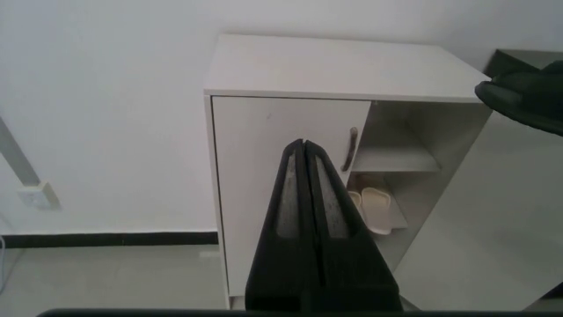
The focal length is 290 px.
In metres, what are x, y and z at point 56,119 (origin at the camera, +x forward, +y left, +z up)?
(0.643, 0.501, 0.095)

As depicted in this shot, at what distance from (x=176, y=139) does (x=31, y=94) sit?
11.80 inches

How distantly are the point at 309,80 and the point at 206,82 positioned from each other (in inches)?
5.49

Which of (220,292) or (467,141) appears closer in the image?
(467,141)

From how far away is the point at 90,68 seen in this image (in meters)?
0.579

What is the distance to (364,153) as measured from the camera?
60.3cm

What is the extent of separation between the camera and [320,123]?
410 mm

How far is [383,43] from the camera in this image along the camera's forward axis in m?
0.584

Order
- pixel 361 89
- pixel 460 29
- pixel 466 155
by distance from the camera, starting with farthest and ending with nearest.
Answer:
pixel 460 29, pixel 466 155, pixel 361 89

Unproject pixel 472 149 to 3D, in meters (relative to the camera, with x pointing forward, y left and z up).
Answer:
(0.484, -0.323, 0.021)

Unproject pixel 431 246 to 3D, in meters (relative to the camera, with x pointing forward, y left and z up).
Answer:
(0.627, -0.328, -0.185)

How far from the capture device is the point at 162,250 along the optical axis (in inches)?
36.44

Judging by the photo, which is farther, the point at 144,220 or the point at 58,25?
the point at 144,220

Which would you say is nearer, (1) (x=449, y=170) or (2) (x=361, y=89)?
(2) (x=361, y=89)

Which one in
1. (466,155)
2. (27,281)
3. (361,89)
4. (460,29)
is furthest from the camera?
(27,281)

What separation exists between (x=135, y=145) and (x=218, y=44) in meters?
0.355

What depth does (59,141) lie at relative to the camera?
0.677 metres

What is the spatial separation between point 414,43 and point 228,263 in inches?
23.95

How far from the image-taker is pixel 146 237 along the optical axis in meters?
0.906

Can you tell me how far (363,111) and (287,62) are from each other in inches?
5.68

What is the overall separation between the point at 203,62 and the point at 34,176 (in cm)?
54.6

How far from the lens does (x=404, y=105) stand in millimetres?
699

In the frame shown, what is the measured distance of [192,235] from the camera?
0.919 metres
